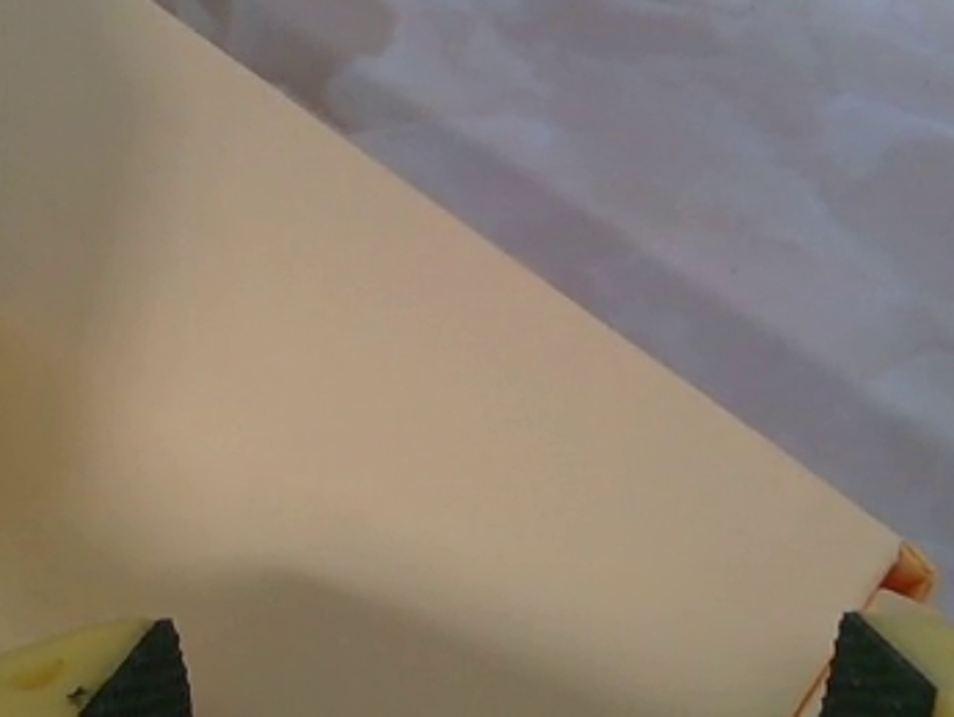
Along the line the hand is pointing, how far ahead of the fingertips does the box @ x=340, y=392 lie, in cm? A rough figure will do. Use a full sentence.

Along the gripper's pointing direction, the box @ x=340, y=392 lies ahead of the fingertips by 2 centimetres.

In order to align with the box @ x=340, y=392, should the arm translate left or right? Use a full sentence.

To center on the box @ x=340, y=392, the arm must translate left.

